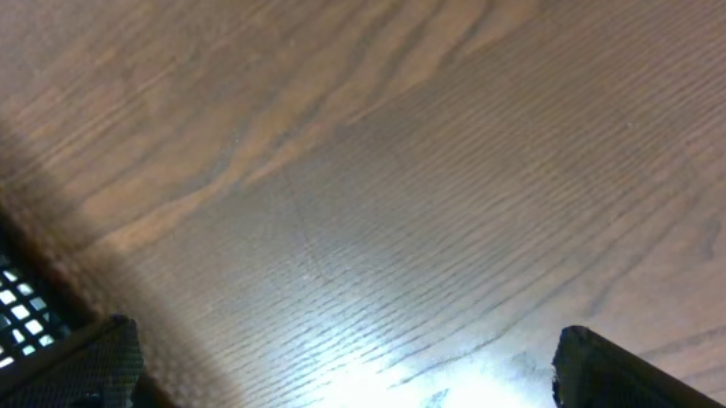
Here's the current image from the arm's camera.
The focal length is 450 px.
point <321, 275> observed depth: 28.7 cm.
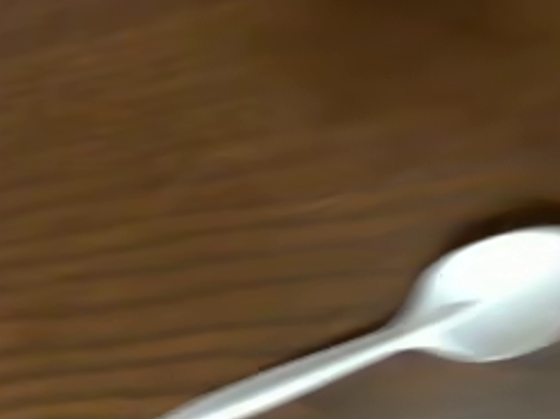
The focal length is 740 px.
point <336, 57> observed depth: 24.6 cm.
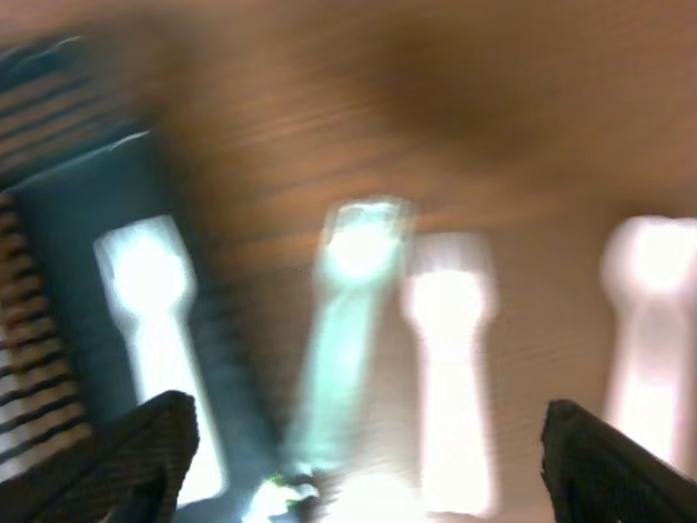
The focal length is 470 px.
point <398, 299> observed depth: 27.6 cm.
